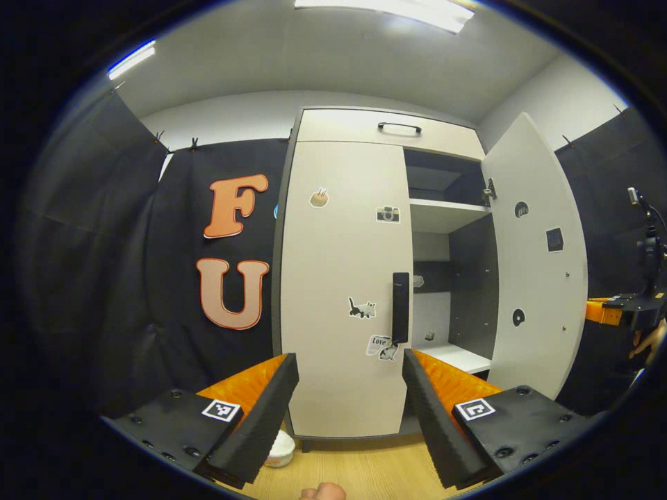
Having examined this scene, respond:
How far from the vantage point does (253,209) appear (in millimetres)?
900

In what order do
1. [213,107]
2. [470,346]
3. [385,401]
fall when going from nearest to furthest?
[385,401]
[470,346]
[213,107]

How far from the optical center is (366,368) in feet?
1.24

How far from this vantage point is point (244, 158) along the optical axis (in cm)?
95.0

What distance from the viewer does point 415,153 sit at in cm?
49.3

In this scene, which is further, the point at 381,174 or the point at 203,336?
the point at 203,336

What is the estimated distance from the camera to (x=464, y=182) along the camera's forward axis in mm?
581

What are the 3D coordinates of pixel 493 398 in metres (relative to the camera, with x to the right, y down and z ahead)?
(0.068, 0.074, 0.056)

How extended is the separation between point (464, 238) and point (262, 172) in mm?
886

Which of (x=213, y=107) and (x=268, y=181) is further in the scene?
(x=213, y=107)

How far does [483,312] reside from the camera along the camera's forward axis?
48.5 centimetres

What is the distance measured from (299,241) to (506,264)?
461 millimetres

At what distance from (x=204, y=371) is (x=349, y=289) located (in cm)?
92.2

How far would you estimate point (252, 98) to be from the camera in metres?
1.58

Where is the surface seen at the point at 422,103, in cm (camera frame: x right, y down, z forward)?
(90.8, -179.8, 174.2)

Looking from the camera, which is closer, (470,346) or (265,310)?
(470,346)

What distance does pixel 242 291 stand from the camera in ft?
2.73

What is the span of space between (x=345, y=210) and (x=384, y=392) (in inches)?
17.36

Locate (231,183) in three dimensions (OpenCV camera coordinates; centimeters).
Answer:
(-48.1, -34.9, 91.7)

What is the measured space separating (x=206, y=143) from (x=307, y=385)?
53.69 inches

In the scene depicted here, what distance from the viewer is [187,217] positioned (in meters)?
0.86

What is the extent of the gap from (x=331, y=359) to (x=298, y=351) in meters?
0.07

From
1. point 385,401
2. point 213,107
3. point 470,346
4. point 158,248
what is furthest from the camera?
point 213,107
